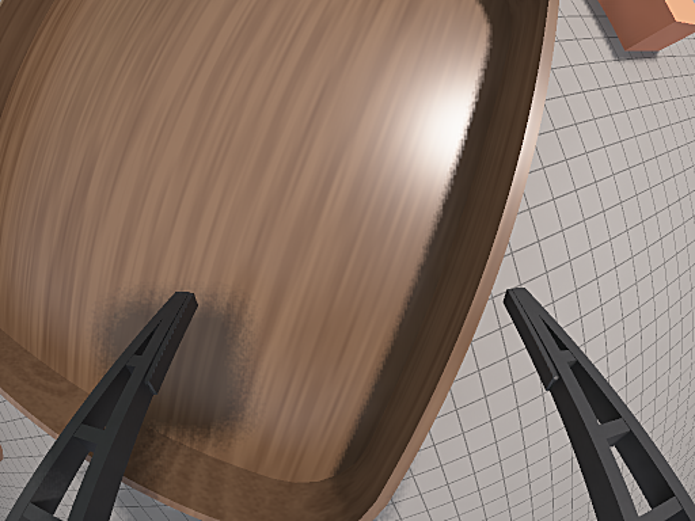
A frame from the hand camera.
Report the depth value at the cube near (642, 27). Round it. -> 9 centimeters
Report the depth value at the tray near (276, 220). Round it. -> 11 centimeters
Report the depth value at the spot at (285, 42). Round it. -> 10 centimeters
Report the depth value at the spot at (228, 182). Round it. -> 10 centimeters
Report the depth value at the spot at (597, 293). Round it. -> 11 centimeters
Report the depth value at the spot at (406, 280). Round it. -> 11 centimeters
